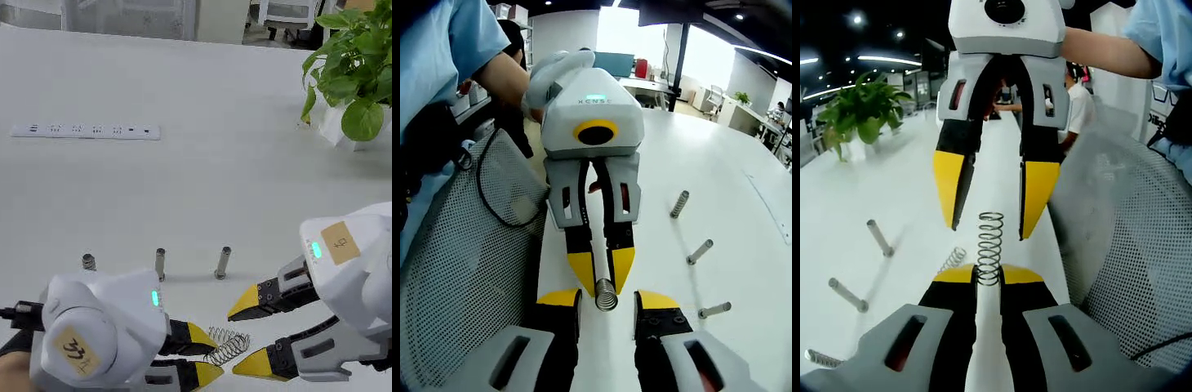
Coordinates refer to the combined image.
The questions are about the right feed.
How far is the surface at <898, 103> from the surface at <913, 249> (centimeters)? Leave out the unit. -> 56.7
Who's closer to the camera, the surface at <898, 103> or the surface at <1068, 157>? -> surface at <1068, 157>
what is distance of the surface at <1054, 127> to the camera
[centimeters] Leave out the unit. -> 9.4
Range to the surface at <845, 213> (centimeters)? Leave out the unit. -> 24.9
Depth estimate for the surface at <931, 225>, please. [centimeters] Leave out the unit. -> 24.5
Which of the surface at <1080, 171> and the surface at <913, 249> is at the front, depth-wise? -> surface at <913, 249>
